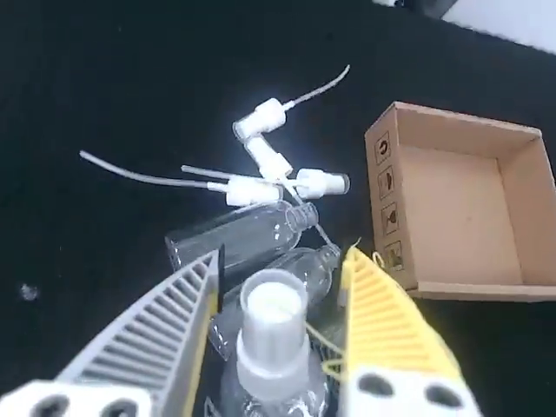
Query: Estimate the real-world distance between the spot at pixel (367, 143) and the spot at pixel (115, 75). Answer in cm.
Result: Approximately 23 centimetres.
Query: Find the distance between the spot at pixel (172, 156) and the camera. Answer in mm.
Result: Approximately 321 millimetres.
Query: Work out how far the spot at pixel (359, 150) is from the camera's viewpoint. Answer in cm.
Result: Approximately 37 centimetres.
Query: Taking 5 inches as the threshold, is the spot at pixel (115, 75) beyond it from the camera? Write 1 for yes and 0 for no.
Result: 1
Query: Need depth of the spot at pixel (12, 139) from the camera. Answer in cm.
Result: Approximately 30 centimetres.
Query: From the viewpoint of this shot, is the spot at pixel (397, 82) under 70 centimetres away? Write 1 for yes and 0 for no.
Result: 1
